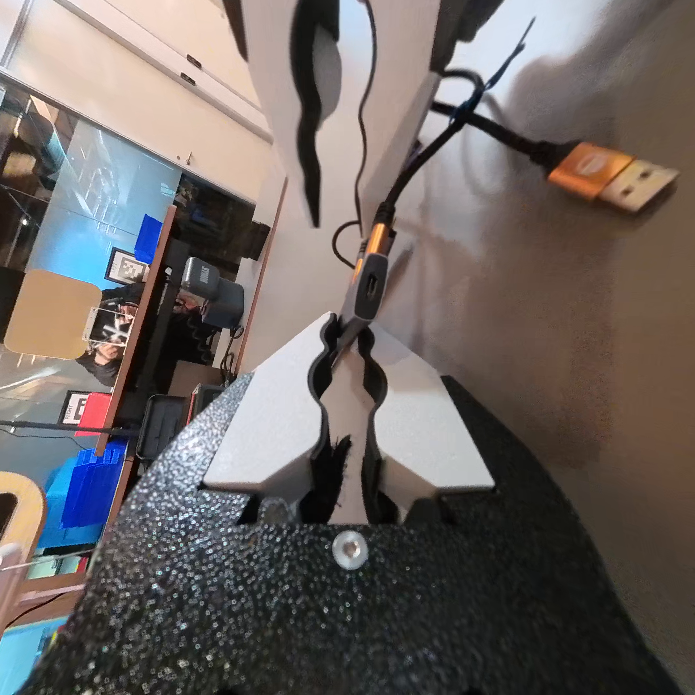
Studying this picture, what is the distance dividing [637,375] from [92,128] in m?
4.513

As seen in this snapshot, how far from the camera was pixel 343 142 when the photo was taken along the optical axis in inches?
11.73

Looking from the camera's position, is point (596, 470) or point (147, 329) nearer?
point (596, 470)

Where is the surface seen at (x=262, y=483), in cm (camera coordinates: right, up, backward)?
(-1.9, -3.0, -6.4)

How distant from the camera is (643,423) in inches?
3.13

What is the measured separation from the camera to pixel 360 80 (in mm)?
302

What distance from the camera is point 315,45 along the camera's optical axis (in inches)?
4.54

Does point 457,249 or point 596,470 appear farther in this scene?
point 457,249

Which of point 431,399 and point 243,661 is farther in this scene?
point 431,399

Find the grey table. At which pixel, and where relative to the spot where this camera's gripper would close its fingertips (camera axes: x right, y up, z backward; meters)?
(564, 376), offset (0.072, -0.025, 0.056)

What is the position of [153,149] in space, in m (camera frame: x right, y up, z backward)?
(-2.100, 2.139, -3.153)

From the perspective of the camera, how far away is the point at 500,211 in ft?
0.430

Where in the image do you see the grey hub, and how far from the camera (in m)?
[370,291], 0.097 m

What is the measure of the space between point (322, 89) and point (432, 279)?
0.332 ft

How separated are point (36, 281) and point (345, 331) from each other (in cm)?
162.8

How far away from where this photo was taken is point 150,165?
10.651 feet

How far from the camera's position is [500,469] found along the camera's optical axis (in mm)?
67

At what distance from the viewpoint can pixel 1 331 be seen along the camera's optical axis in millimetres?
1109

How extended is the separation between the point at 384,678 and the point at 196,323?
66.99 inches
